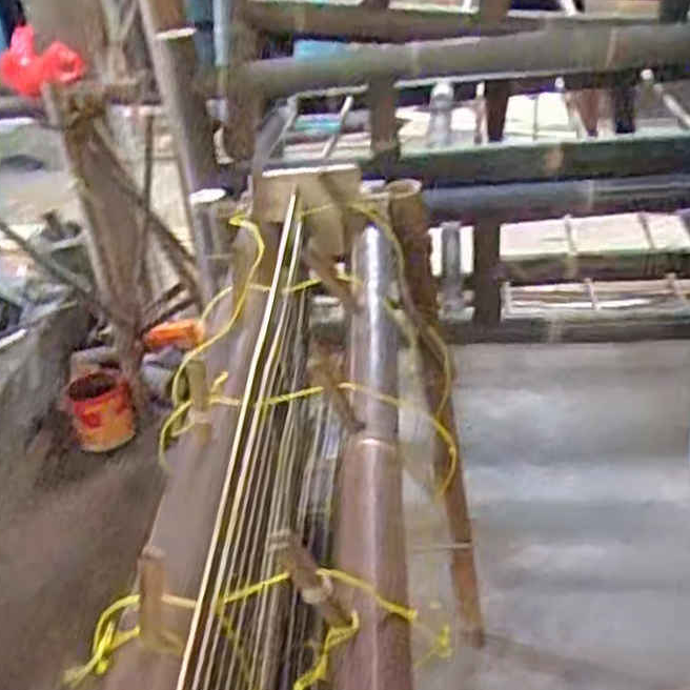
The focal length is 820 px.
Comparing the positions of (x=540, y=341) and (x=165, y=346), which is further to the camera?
(x=165, y=346)

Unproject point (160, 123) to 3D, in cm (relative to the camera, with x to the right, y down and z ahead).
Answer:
(-48.3, -57.9, 214.3)

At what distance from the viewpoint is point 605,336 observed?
185.7cm

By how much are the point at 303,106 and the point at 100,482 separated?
1081 millimetres

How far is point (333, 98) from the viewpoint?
203.0 centimetres

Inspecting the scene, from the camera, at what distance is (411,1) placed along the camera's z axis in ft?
4.73

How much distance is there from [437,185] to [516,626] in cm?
85.8

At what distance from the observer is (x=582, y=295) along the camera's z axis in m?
2.37

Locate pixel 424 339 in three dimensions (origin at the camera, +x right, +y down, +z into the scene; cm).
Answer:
(10.7, -0.8, 110.8)

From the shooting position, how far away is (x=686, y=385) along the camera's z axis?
2.03 m

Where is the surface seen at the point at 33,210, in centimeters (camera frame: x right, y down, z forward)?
(-103.4, -44.4, 270.6)

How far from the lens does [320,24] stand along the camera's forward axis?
5.241 feet

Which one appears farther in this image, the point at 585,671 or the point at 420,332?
the point at 585,671

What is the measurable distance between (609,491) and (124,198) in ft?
4.10

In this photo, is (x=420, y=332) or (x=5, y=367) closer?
(x=420, y=332)

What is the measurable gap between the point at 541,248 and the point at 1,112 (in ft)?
4.52

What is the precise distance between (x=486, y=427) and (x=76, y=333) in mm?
1030

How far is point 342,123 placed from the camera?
2.19 m

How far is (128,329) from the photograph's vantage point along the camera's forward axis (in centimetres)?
209.8

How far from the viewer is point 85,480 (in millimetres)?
1952

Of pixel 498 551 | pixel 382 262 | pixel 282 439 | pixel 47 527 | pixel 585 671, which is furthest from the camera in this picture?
pixel 47 527

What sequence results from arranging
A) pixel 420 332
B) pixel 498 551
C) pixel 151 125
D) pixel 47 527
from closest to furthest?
1. pixel 420 332
2. pixel 498 551
3. pixel 47 527
4. pixel 151 125

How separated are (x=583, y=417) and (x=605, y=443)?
109 mm
